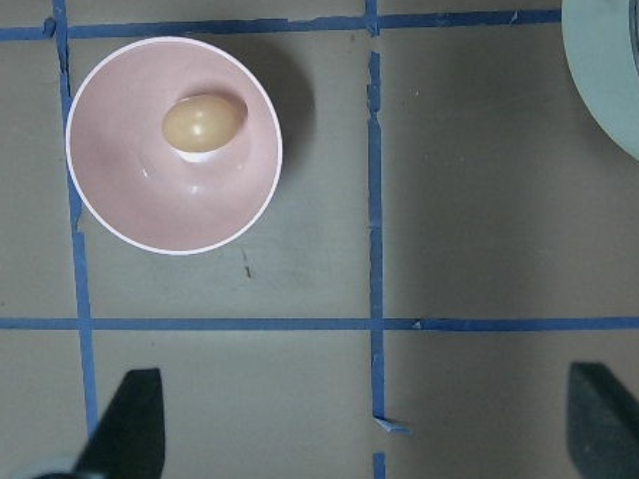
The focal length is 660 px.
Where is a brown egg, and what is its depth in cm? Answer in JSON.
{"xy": [201, 122], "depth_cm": 47.6}
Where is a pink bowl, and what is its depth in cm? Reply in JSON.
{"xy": [166, 204], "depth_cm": 50.1}
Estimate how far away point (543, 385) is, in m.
0.528
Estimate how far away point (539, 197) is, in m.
0.506
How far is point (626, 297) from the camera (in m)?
0.512
